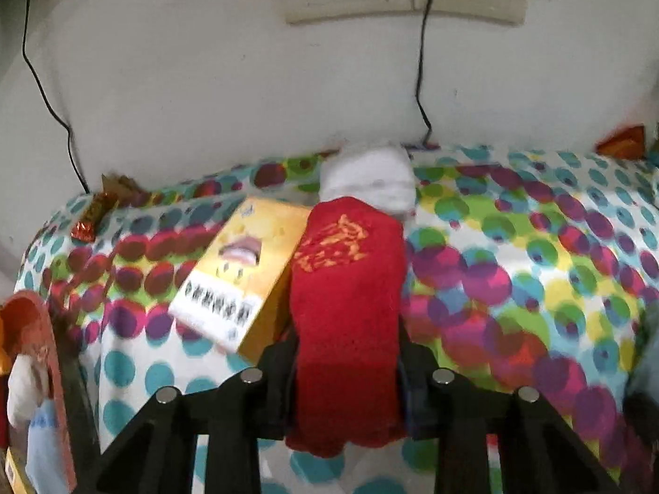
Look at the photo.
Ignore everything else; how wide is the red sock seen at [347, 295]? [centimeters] 3.3 cm
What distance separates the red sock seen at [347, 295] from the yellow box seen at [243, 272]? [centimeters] 6.7 cm
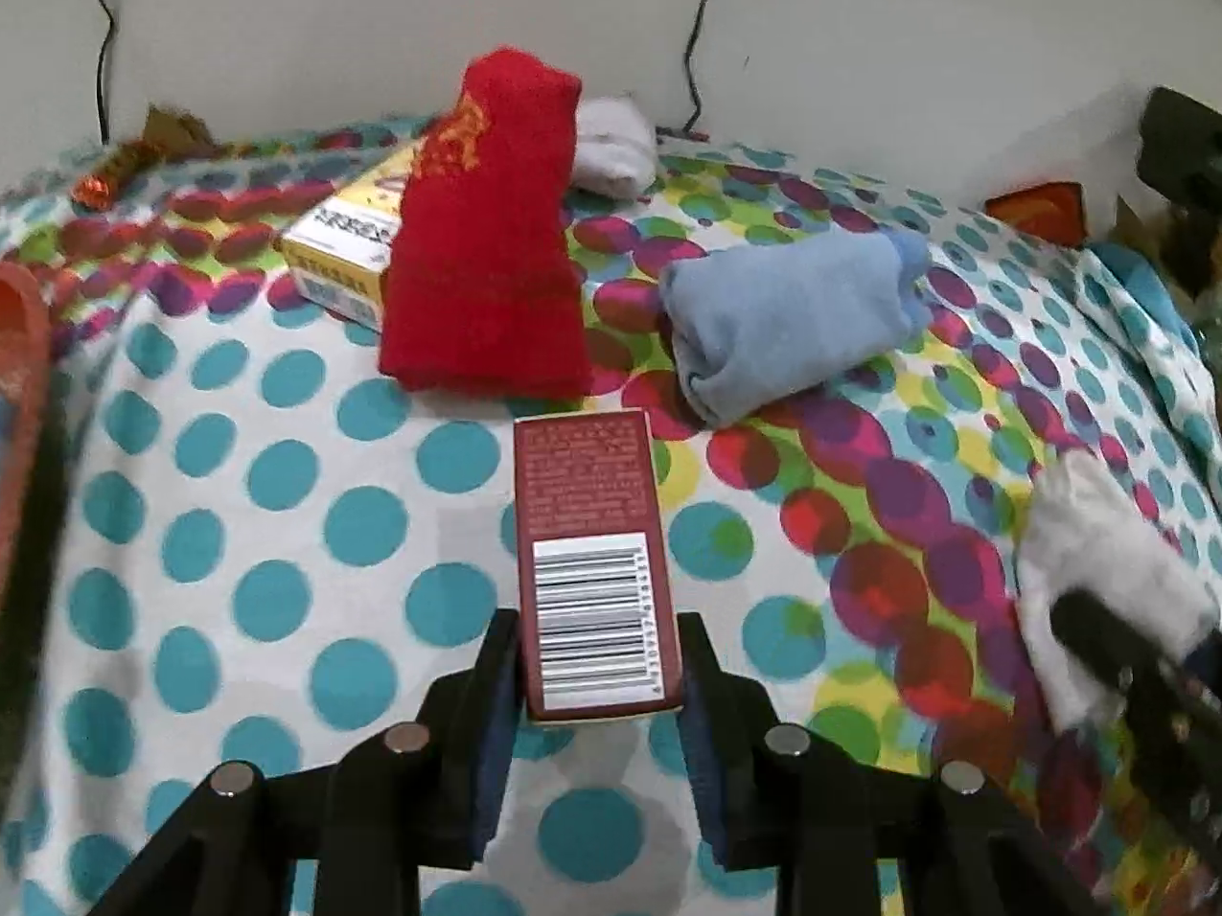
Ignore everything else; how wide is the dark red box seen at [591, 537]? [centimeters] 2.9 cm
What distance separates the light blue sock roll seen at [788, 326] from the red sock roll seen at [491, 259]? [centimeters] 8.6 cm
